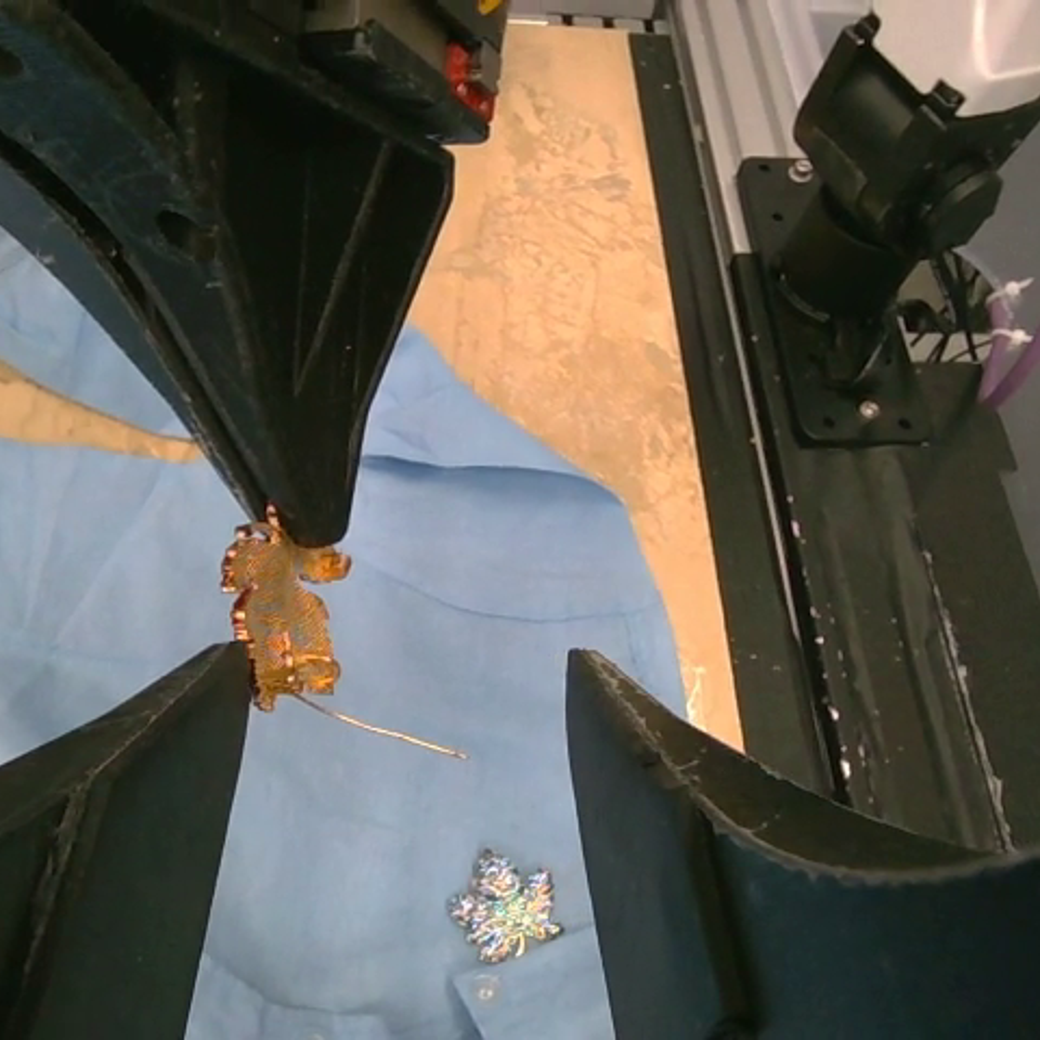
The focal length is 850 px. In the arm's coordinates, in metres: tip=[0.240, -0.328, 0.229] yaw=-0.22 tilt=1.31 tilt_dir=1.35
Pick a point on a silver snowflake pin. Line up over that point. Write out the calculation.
Silver snowflake pin: pixel (503, 911)
Where the gripper would land: (417, 829)
Offset right in the image ≈ 0.033 m
Offset up in the image ≈ -0.030 m
Image right, in the arm's axes = (cos(yaw), sin(yaw)) = (cos(-0.22), sin(-0.22)) = (0.976, -0.218)
Image up, in the arm's axes = (-sin(yaw), cos(yaw)) = (0.218, 0.976)
Move = offset right × image right + offset up × image up = 0.033 × (0.976, -0.218) + (-0.030) × (0.218, 0.976) = (0.026, -0.036) m
Target = tip + move = (0.240, -0.328) + (0.026, -0.036) = (0.266, -0.364) m
Distance to move = √(0.026² + (-0.036)²) = 0.044 m
Lined up already (within 0.02 m)? 0.044 ≥ 0.02, so no
